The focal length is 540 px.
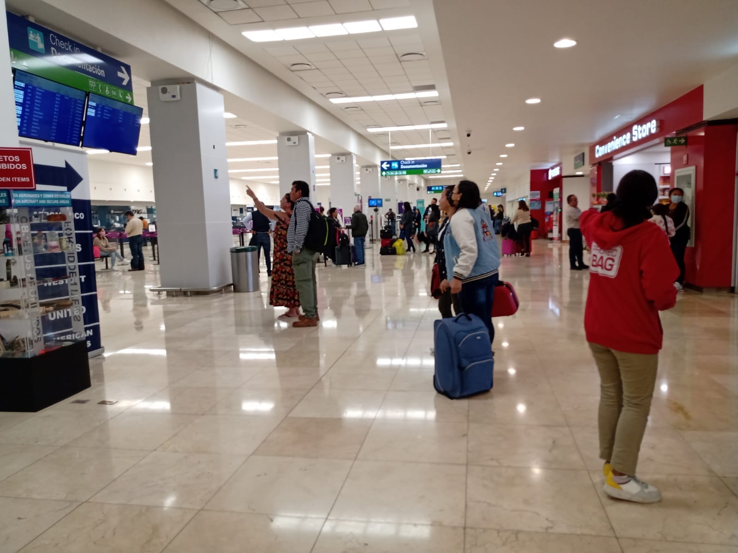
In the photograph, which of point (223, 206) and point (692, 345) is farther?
point (223, 206)

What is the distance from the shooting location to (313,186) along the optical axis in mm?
14008

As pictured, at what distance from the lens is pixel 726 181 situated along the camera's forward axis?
820 cm

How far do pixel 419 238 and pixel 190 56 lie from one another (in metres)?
11.3

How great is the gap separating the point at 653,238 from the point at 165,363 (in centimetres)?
425

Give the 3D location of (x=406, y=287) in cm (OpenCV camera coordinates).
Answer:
(66, 20, 948)

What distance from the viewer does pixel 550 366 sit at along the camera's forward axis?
14.9 ft

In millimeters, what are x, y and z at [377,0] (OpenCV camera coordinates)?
(118, -3808, 7414)

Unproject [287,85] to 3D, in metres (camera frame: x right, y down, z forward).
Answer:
(-1.84, -4.30, 12.08)

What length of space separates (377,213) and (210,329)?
18023 mm

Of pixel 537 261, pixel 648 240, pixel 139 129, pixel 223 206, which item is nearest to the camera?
pixel 648 240

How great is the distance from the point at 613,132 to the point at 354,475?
1329 cm

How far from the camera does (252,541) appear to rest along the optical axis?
220 centimetres

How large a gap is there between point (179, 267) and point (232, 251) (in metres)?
0.91

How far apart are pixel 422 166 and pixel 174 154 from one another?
11.7 metres

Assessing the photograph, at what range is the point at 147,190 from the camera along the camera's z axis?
87.6 ft

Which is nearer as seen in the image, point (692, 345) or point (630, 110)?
point (692, 345)

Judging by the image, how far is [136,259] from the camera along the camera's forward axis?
15.2 meters

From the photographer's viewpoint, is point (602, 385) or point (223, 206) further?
point (223, 206)

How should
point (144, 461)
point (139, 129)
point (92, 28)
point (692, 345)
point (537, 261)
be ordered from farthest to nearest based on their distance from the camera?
point (537, 261) → point (139, 129) → point (92, 28) → point (692, 345) → point (144, 461)

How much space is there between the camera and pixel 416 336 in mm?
5742

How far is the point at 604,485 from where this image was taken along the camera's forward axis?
248cm

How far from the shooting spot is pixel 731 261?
27.2 ft
